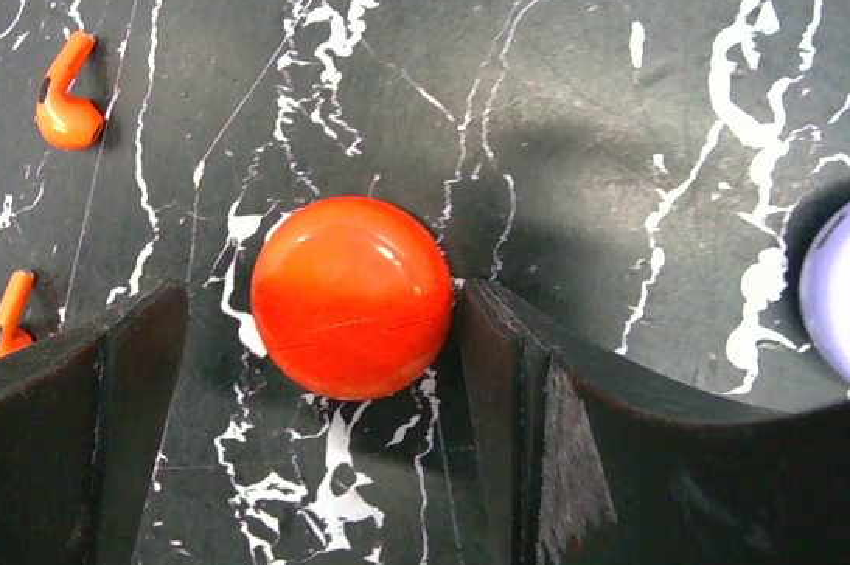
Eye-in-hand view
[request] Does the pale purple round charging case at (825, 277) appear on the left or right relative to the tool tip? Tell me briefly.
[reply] Right.
